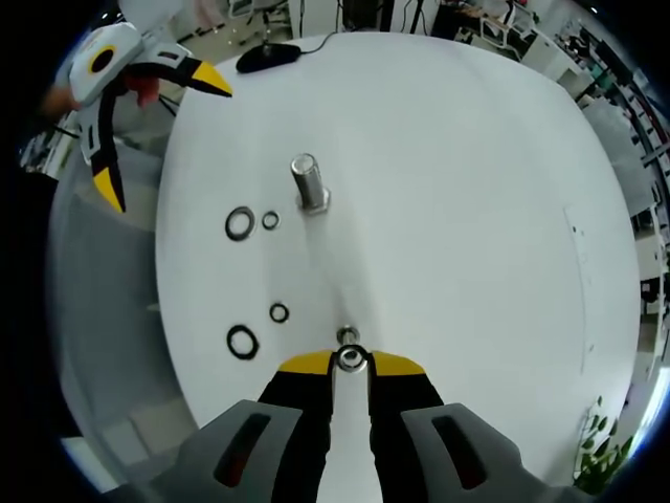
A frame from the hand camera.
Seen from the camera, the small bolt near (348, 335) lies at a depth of 179 mm.
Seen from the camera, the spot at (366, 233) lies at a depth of 202 mm.
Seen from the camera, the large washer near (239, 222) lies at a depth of 205 mm.
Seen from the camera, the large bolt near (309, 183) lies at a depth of 155 mm.
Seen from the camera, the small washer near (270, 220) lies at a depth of 205 mm.
